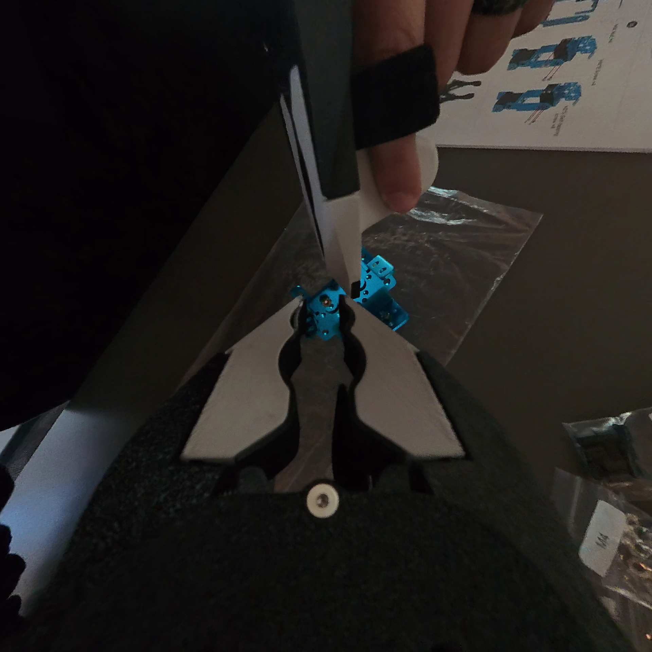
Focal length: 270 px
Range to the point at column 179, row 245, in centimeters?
Looks like 30.0 cm.
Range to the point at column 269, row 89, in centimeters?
Looks like 30.0 cm.
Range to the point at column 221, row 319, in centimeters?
Looks like 25.2 cm.
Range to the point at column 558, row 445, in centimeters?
Looks like 14.9 cm.
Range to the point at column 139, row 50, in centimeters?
Looks like 20.9 cm.
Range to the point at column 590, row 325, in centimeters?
Looks like 15.8 cm.
